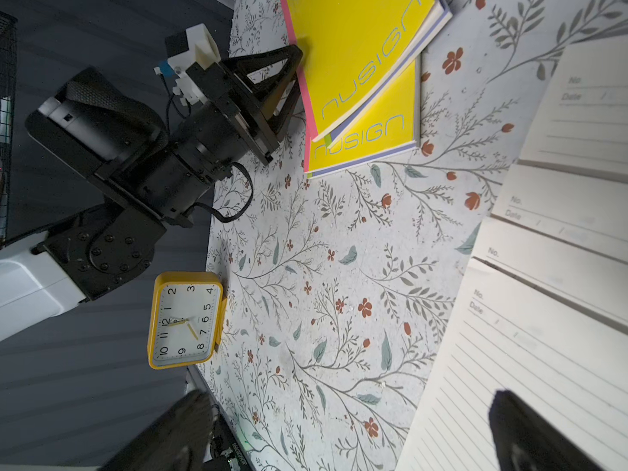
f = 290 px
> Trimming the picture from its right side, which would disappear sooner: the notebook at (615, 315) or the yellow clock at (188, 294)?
the notebook
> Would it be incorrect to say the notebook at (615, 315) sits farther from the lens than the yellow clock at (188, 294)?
yes
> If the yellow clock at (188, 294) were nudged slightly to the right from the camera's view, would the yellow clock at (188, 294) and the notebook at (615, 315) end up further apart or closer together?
closer together
